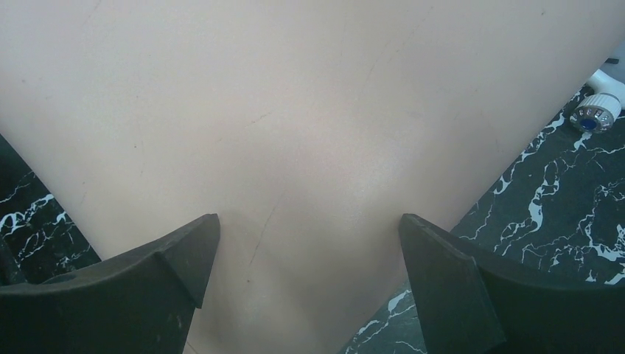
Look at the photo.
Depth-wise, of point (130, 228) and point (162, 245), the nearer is point (162, 245).
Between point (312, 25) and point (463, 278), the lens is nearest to point (463, 278).
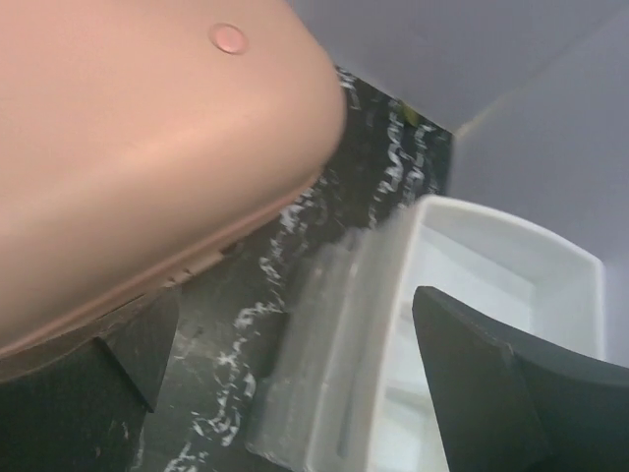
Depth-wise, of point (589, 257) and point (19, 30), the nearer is point (19, 30).
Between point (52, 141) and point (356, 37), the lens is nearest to point (52, 141).
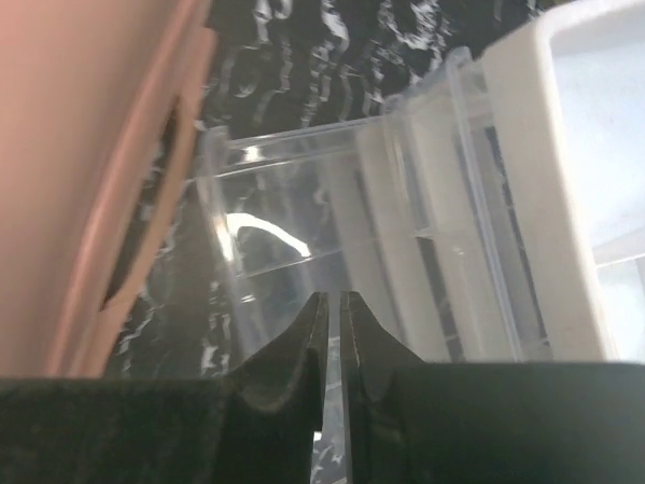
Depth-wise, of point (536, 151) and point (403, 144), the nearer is point (536, 151).
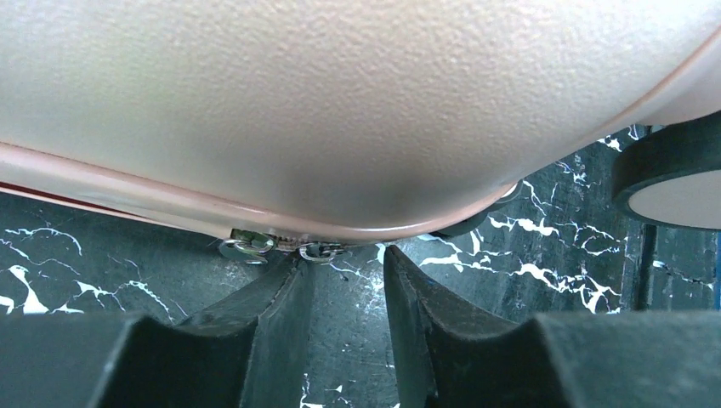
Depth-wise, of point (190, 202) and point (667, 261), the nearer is point (190, 202).
